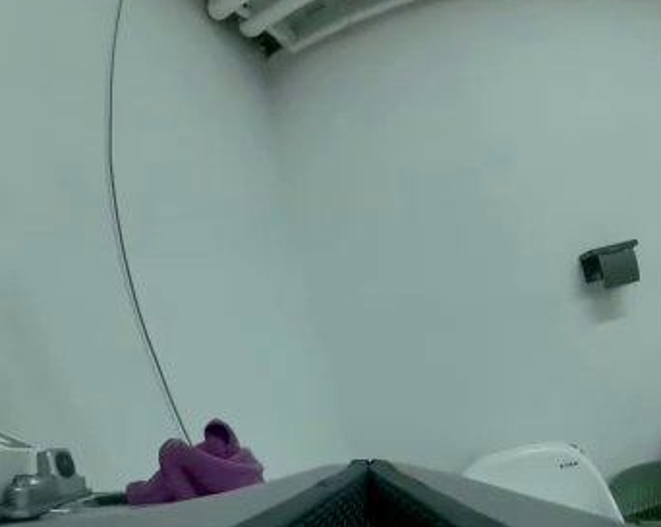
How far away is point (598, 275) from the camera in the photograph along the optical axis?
72.9 cm

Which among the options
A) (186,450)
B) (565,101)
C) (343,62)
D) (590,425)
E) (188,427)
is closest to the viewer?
(186,450)

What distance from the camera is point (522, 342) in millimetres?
848

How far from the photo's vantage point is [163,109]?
846 millimetres

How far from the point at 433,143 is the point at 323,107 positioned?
1.909ft

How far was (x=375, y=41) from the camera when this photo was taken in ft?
4.36

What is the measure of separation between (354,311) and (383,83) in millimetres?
1036

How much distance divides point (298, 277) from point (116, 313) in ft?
2.47

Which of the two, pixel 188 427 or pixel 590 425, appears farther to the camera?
pixel 590 425

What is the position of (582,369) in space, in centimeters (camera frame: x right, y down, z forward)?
(85.6, 33.6, 73.6)

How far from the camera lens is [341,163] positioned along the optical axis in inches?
50.13

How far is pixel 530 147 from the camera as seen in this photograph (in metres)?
0.94

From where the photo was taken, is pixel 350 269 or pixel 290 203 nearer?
pixel 350 269

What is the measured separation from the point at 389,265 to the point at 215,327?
2.152 feet

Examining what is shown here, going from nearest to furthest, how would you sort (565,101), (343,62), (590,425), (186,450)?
(186,450) → (590,425) → (565,101) → (343,62)

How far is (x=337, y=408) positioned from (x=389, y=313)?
0.45 meters

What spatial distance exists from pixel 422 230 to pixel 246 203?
2.156 ft

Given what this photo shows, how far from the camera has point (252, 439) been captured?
708mm

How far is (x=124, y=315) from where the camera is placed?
1.842 ft

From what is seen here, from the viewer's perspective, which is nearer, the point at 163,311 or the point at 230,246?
the point at 163,311

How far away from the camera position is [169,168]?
80.6 cm

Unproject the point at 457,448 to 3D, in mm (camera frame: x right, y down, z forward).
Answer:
(456, 671, 868)

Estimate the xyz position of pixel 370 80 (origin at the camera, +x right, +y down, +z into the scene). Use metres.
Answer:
(0.166, -0.869, 1.293)
